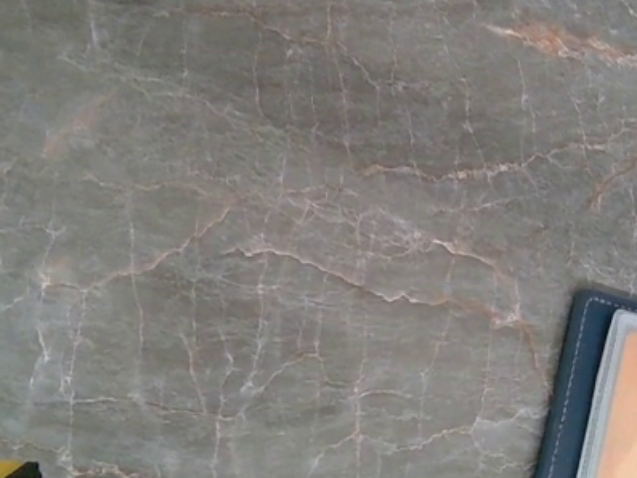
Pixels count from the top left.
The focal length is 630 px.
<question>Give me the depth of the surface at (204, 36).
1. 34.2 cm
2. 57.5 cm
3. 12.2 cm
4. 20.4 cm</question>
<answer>4. 20.4 cm</answer>
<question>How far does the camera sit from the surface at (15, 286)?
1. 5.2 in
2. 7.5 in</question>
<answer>2. 7.5 in</answer>
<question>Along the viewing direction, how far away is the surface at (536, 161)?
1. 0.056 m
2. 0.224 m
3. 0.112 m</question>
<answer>2. 0.224 m</answer>
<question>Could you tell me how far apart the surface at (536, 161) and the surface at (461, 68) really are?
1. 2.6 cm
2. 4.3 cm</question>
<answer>2. 4.3 cm</answer>
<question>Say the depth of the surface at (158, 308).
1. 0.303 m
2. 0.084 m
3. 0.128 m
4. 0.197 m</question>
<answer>4. 0.197 m</answer>
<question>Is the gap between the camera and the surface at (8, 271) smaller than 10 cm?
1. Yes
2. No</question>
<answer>2. No</answer>
